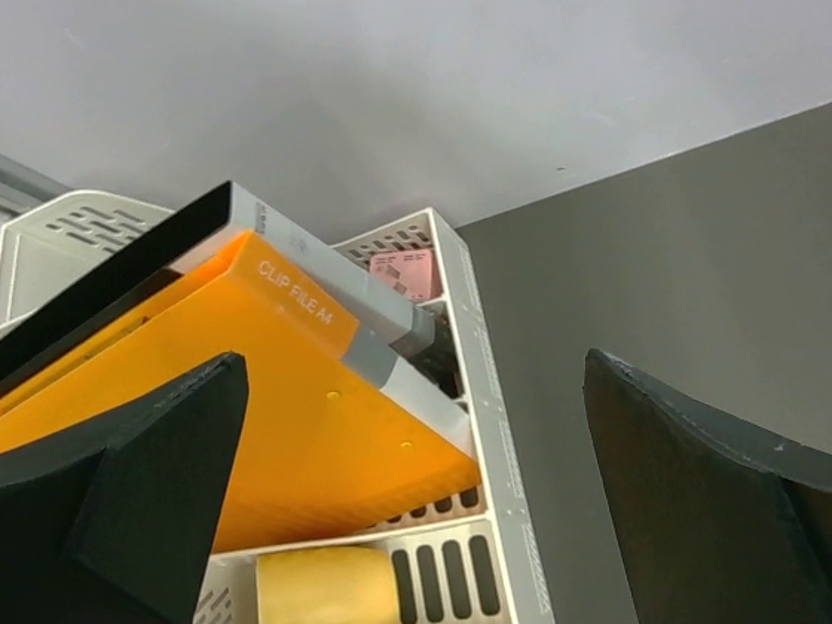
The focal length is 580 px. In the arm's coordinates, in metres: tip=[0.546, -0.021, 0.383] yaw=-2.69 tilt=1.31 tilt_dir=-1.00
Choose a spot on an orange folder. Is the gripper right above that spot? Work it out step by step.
Orange folder: pixel (352, 442)
Going straight down, the gripper lands at: (605, 483)
Gap right in the image ≈ -0.134 m
Gap up in the image ≈ 0.019 m
Image right, in the arm's axes = (cos(yaw), sin(yaw)) = (cos(-2.69), sin(-2.69)) = (-0.900, -0.436)
Image up, in the arm's axes = (-sin(yaw), cos(yaw)) = (0.436, -0.900)
Move = gap right × image right + gap up × image up = -0.134 × (-0.900, -0.436) + 0.019 × (0.436, -0.900) = (0.129, 0.041) m
Goal = tip + move = (0.546, -0.021) + (0.129, 0.041) = (0.675, 0.020) m
Length of the move = √(0.129² + 0.041²) = 0.135 m
Lined up (within 0.02 m)? 0.135 ≥ 0.02, so no
